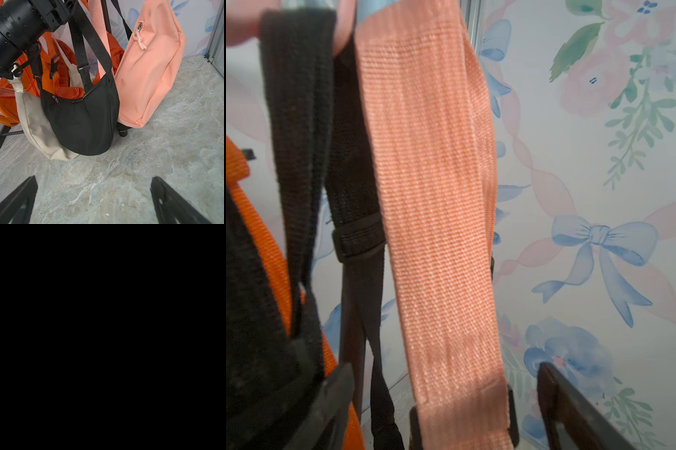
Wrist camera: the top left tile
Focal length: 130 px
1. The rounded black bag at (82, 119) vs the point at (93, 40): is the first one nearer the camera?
no
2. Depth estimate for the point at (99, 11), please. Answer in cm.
Somewhere near 21.5 cm.
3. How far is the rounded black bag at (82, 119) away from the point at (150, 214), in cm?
Somewhere around 25.5 cm.
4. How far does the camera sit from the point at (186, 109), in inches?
17.0 in or so.
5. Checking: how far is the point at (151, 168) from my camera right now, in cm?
About 34.6 cm from the camera.
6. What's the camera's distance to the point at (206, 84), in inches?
18.8 in from the camera.
